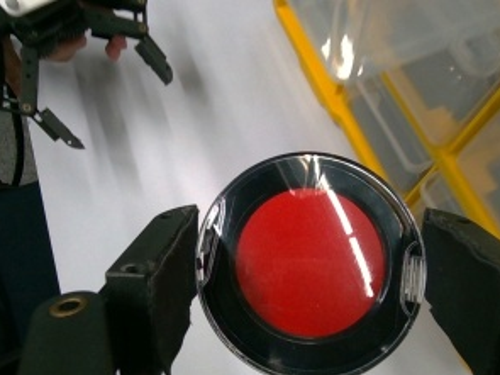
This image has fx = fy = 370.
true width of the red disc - 33 mm.
